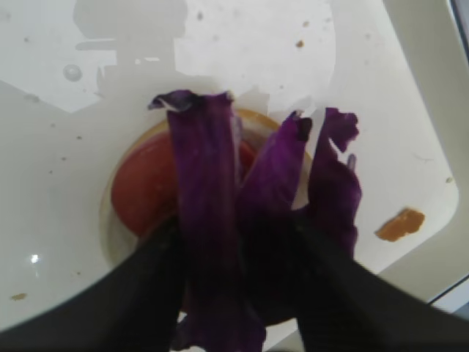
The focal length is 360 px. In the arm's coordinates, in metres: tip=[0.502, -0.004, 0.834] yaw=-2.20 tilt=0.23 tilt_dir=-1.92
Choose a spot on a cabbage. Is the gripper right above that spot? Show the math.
Cabbage: pixel (249, 243)
Going straight down, the gripper lands at: (238, 242)
Gap right in the picture ≈ 0.002 m
Gap up in the picture ≈ 0.002 m
Picture right, in the arm's axes = (cos(yaw), sin(yaw)) = (cos(-2.20), sin(-2.20)) = (-0.589, -0.808)
Picture up, in the arm's axes = (-sin(yaw), cos(yaw)) = (0.808, -0.589)
Move = gap right · picture right + gap up · picture up = 0.002 · (-0.589, -0.808) + 0.002 · (0.808, -0.589) = (0.000, -0.003) m
Goal = tip + move = (0.502, -0.004) + (0.000, -0.003) = (0.502, -0.007) m
Distance to move = √(0.000² + (-0.003)²) = 0.003 m
Lined up (within 0.02 m)? 0.003 < 0.02, so yes
